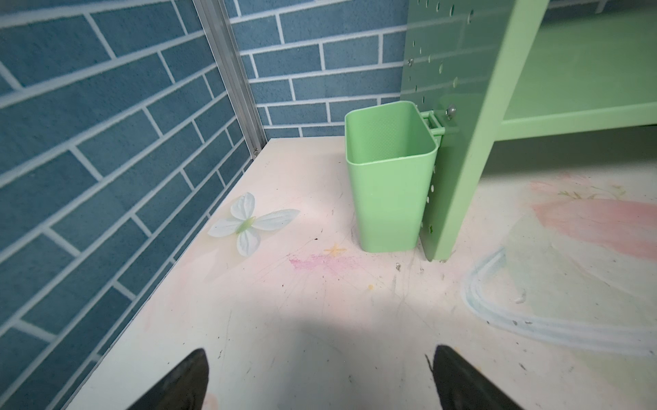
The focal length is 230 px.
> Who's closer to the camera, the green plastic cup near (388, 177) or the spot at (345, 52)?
the green plastic cup near (388, 177)
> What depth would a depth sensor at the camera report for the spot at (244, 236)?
11.4in
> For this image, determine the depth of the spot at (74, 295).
9.5in
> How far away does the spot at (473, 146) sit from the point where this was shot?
5.2in
